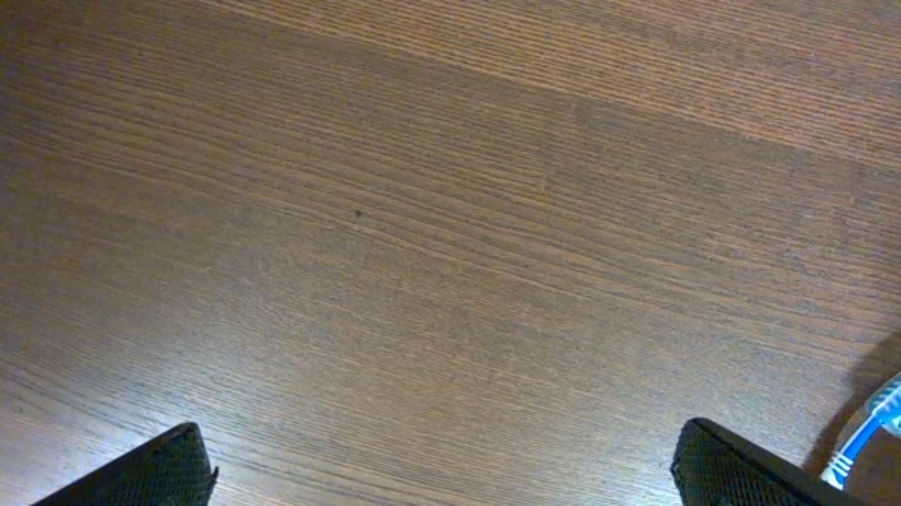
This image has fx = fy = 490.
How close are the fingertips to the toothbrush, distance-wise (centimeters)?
28.1
